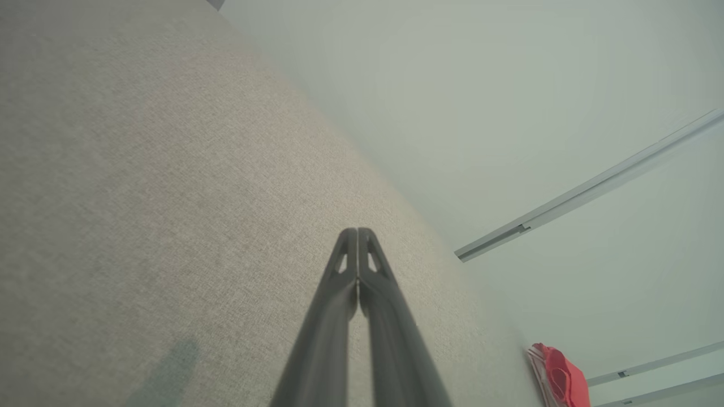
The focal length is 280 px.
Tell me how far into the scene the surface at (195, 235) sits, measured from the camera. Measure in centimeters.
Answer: 17.2
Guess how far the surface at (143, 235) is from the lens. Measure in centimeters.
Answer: 15.0
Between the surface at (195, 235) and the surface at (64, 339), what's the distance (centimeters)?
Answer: 7.7
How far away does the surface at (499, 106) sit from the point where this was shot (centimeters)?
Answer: 66.6
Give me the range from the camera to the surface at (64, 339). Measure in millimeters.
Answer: 111
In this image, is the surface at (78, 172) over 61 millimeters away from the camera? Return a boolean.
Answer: true
